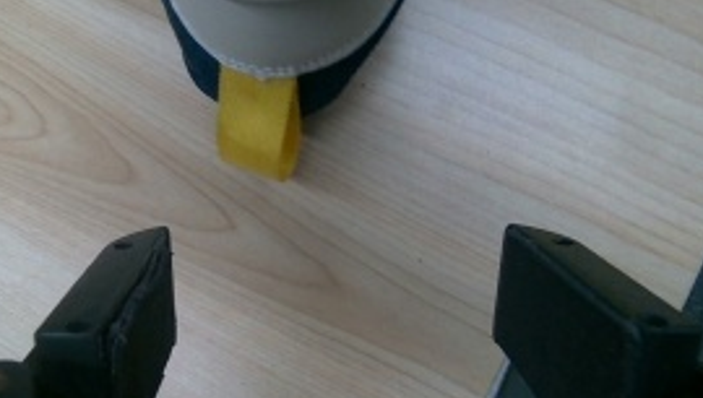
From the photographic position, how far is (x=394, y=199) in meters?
0.194

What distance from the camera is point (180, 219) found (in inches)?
7.44

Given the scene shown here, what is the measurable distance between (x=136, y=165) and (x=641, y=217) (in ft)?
0.561

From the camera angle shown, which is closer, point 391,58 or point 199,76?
point 199,76

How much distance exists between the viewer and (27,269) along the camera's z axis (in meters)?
0.183

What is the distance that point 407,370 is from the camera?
0.185 m

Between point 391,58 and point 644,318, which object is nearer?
point 644,318

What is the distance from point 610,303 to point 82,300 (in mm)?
70

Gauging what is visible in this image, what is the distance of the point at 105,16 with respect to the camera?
0.654ft

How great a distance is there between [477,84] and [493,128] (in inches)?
0.64

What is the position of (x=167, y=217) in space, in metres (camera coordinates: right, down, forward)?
(-0.063, 0.006, 0.189)

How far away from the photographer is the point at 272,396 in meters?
0.181

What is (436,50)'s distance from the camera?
0.667ft

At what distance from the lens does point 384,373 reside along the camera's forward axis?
0.606ft

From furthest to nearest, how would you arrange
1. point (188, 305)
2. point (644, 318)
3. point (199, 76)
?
point (188, 305) → point (199, 76) → point (644, 318)

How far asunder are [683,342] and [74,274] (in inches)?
6.90

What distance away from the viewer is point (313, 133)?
0.196 meters

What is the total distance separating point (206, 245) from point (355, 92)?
0.242ft

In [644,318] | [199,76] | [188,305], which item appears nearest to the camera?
[644,318]

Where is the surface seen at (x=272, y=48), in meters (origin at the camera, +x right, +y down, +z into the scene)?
(-0.019, -0.035, 0.131)

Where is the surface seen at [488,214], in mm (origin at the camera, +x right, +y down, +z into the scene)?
(45, 5, 195)

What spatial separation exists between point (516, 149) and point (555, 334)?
0.120m
